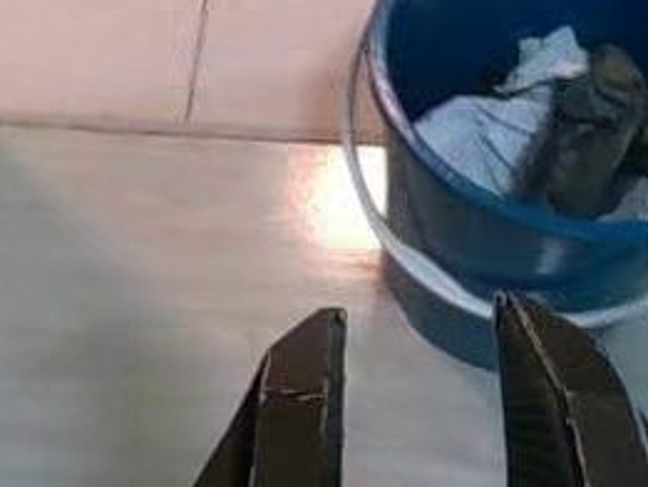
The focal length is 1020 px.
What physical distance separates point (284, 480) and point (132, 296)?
795 mm

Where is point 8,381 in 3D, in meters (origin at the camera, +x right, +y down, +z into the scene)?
(-0.255, 0.110, 0.816)

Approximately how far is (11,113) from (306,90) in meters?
0.282

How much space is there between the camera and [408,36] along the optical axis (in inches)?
28.29

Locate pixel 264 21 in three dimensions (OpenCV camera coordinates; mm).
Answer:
(-60, -227, 1018)

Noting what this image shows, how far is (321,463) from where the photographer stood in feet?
0.265

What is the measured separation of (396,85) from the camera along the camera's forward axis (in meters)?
0.707

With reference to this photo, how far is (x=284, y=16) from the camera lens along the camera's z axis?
102.3cm

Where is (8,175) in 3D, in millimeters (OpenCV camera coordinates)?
(-287, -63, 912)

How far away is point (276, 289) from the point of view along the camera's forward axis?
86.5 cm

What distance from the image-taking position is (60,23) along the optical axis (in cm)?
100.4

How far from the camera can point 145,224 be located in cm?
89.3

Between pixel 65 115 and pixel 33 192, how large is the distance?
0.291ft

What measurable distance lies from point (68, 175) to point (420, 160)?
41.5 centimetres

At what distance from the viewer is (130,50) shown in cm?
99.1

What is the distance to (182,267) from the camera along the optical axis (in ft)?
2.867
